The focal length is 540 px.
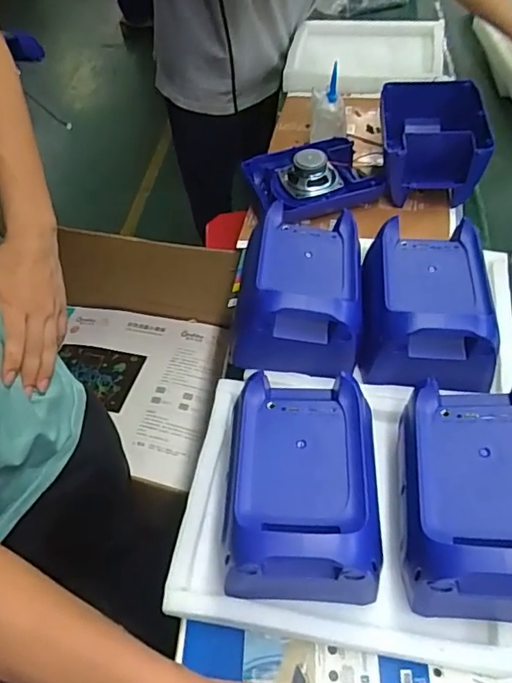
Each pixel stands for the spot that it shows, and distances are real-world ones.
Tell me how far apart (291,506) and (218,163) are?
1127 mm

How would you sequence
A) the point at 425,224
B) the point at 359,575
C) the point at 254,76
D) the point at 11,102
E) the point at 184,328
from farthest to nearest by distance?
the point at 254,76, the point at 184,328, the point at 425,224, the point at 11,102, the point at 359,575

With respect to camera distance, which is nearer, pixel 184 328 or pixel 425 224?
pixel 425 224

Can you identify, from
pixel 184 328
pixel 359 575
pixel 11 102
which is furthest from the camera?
pixel 184 328

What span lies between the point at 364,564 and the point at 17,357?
1.320 ft

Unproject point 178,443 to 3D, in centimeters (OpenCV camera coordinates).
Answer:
(-14.8, 19.5, 103.1)

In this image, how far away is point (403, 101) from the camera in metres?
1.008

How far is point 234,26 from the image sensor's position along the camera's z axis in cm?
115.4

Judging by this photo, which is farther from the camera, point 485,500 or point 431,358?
point 431,358

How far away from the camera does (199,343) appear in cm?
117.7

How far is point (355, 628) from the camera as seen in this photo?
0.537m

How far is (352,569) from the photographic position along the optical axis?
492mm

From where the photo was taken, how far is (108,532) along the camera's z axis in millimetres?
940

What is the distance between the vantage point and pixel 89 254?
1.104m

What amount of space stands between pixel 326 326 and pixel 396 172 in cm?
41.0

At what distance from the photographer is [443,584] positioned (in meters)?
0.479

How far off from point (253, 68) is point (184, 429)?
34.23 inches

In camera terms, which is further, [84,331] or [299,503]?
[84,331]

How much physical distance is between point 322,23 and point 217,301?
82.5 cm

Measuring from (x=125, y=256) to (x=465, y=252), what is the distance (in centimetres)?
65.3

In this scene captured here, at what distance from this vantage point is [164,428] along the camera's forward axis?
41.23 inches

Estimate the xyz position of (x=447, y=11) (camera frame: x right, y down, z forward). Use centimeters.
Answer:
(52.4, -90.3, 148.6)

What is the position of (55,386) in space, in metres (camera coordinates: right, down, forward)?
(-0.235, 0.053, 0.636)
